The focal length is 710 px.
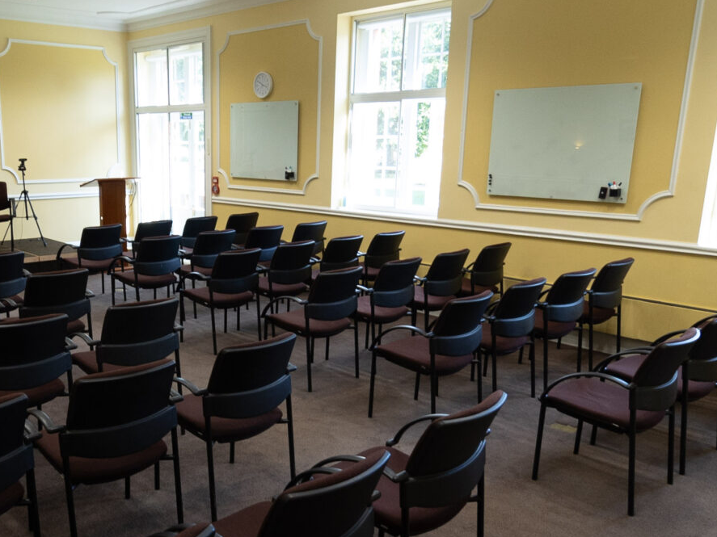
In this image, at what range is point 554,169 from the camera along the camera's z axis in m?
6.81

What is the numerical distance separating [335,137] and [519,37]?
7.66 feet

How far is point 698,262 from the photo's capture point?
6.12 m

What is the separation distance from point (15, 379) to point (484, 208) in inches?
202

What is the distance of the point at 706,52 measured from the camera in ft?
19.8

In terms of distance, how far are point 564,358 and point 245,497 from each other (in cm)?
354

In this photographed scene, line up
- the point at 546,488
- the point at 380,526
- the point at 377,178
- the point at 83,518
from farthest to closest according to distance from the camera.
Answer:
the point at 377,178
the point at 546,488
the point at 83,518
the point at 380,526

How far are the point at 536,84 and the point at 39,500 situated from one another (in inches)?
218

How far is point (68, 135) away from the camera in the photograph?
10.4 m

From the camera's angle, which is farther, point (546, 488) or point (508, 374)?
point (508, 374)

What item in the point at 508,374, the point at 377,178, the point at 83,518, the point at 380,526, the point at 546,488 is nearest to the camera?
the point at 380,526

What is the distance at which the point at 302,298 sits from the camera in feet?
22.4

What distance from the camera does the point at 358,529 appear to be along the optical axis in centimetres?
206

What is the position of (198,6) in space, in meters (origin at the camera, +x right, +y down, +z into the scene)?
(-2.20, -3.49, 9.63)

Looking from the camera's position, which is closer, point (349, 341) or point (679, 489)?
point (679, 489)

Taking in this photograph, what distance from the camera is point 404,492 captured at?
2306mm

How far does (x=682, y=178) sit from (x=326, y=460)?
479cm

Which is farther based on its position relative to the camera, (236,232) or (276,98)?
(276,98)

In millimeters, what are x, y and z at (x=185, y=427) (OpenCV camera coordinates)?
(-788, 723, 3077)

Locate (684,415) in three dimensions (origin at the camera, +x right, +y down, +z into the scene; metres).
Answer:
(1.63, 0.78, 3.99)

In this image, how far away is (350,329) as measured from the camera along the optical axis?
21.4ft

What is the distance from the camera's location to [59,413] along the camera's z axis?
14.1 feet

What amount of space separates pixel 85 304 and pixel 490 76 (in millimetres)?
4539
